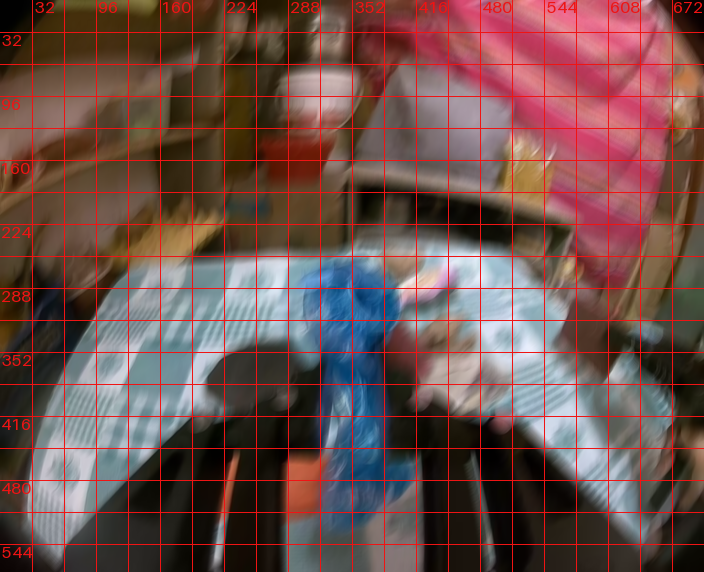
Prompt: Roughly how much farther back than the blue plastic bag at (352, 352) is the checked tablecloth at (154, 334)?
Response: 15.0 centimetres

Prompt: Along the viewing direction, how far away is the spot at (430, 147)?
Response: 74.2 centimetres

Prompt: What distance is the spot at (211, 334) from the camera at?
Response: 27.3 centimetres

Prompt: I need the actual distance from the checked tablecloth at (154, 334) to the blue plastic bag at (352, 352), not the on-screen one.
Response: 28.3 centimetres

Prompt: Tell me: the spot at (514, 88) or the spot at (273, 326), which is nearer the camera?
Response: the spot at (273, 326)

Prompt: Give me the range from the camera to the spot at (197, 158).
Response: 61.2 centimetres

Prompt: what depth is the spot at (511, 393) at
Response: 22.1 centimetres

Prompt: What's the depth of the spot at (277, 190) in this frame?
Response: 66.4 centimetres

